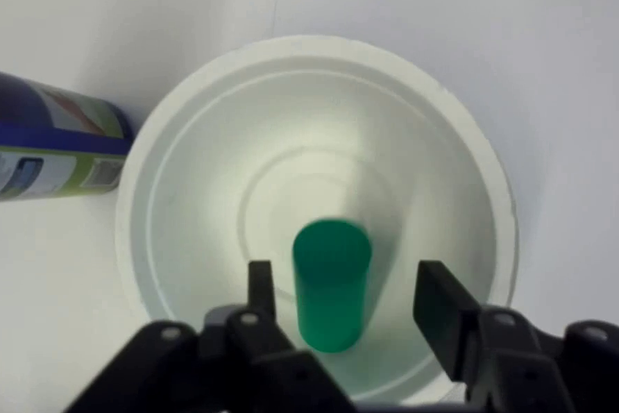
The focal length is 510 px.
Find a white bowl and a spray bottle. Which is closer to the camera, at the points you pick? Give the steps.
White bowl: at (316, 48), depth ≈ 18.8 cm
Spray bottle: at (11, 140), depth ≈ 16.3 cm
Compare the depths: 16.3 < 18.8
Closer to the camera: spray bottle
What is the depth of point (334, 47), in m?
0.19
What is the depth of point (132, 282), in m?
0.22
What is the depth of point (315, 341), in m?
0.22
